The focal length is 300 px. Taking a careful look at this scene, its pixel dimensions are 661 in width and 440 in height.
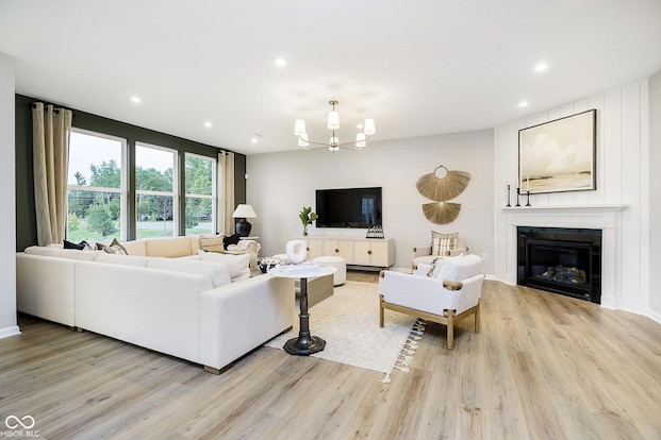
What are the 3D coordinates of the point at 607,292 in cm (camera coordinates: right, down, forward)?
(348, 92, 381)

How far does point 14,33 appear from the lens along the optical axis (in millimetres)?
2494

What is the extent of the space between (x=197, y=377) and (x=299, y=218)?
16.2 feet

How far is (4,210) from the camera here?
2.84 meters

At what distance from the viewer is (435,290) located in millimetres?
2685

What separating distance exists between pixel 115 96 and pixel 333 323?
12.6 feet

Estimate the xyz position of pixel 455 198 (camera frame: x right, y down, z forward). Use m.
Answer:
(2.28, -0.40, 5.54)

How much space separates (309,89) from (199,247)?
372 cm

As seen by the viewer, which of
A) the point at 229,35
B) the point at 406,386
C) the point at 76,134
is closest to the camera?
the point at 406,386

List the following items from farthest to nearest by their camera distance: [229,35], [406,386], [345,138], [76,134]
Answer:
[345,138]
[76,134]
[229,35]
[406,386]

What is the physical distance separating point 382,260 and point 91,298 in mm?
4318

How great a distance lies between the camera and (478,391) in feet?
6.53

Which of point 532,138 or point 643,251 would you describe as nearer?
point 643,251

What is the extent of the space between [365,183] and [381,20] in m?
4.10

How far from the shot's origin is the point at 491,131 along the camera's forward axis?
5.26 metres

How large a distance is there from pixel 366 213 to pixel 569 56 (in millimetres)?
3983

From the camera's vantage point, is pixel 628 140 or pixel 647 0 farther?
pixel 628 140

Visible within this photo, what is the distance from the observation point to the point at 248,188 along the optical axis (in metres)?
7.54

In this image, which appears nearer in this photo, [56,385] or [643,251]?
[56,385]

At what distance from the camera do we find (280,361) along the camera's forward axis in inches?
95.2

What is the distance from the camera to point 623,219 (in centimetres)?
367

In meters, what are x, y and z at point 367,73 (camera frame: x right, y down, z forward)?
(0.39, -1.52, 3.14)

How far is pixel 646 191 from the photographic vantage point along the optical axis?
11.3 ft
